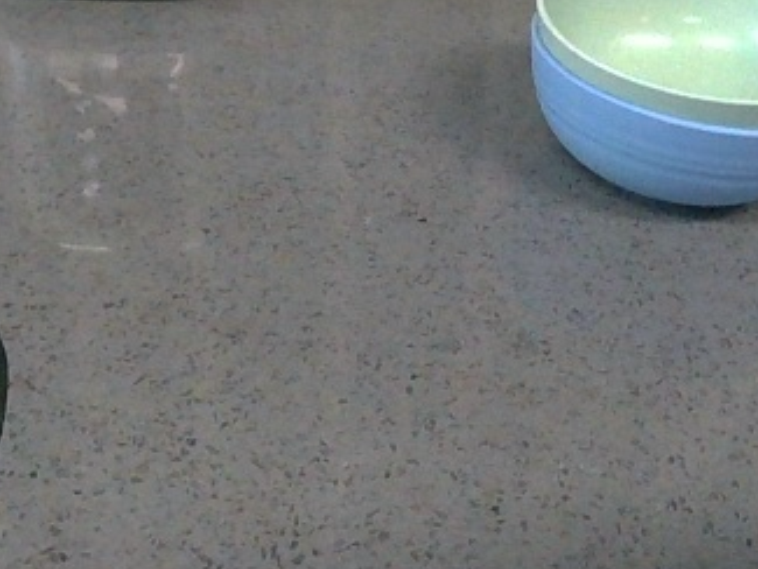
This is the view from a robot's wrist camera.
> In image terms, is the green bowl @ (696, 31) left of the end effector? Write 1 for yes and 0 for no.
0
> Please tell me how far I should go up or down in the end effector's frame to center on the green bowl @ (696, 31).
94mm down
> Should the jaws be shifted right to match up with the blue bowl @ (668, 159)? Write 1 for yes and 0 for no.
1
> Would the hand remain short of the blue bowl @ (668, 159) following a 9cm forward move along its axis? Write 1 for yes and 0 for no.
1
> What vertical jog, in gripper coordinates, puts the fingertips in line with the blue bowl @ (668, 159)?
101mm down
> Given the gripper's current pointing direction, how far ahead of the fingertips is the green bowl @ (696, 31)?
319mm
